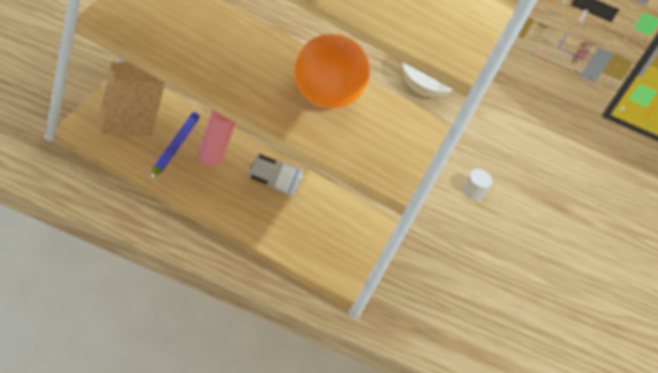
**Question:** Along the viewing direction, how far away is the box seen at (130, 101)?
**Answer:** Somewhere near 1.25 m.

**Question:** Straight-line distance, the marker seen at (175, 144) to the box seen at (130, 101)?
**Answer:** 0.08 m or so.

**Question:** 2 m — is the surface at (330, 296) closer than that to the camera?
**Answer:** yep

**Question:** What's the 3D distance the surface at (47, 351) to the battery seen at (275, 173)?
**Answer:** 0.78 m or so.

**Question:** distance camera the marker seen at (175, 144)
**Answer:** I'd estimate 1.29 m.

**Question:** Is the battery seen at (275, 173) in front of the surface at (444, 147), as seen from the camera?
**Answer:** nope

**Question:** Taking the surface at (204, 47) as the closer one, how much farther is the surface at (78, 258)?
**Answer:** By about 0.84 m.

